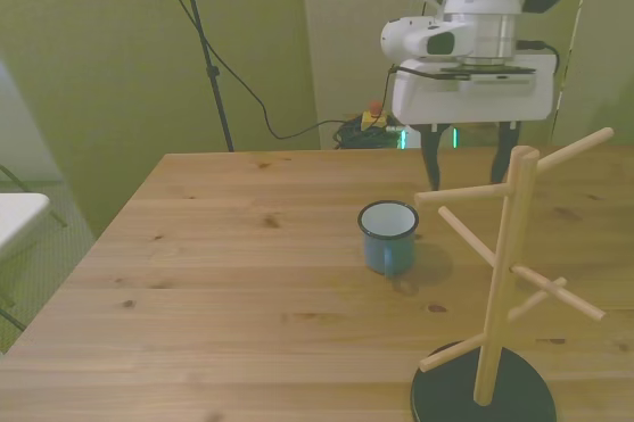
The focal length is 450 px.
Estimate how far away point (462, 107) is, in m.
0.54
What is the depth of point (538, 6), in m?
0.58
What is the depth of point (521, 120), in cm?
57.1
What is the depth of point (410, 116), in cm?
53.6
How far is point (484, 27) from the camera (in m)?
0.49
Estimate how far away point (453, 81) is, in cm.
53.3
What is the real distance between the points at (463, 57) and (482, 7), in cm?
5.4
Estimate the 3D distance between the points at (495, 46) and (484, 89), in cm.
5.8
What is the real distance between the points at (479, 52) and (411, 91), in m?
0.09
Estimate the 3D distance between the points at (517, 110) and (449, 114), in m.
0.09
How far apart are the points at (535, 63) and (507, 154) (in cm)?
11.7
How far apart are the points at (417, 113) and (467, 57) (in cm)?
8.4
